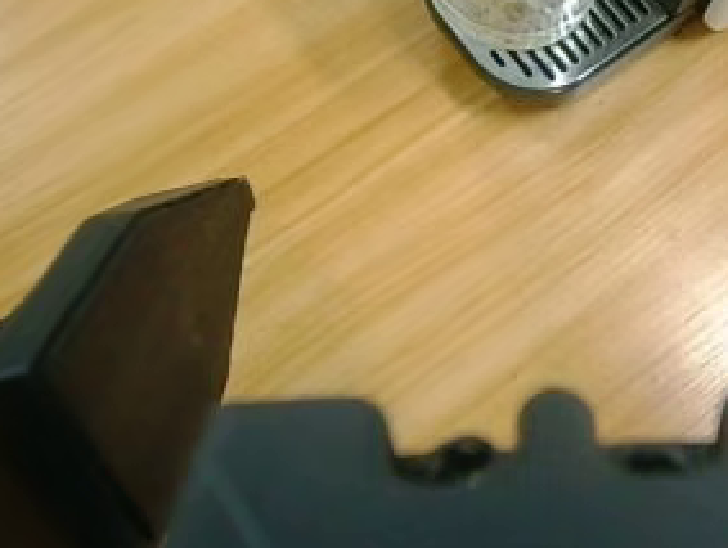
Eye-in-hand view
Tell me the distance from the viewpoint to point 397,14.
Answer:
12.6 inches
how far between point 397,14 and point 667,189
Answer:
5.3 inches
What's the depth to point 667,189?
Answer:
11.4 inches
